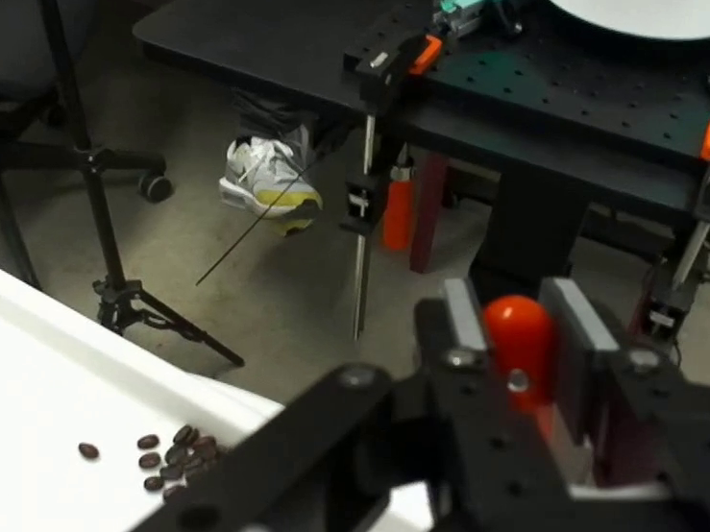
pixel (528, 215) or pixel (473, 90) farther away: pixel (528, 215)
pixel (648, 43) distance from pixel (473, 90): 154 millimetres
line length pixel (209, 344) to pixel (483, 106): 972 millimetres
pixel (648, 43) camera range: 505 millimetres
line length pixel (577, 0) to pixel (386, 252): 1136 millimetres
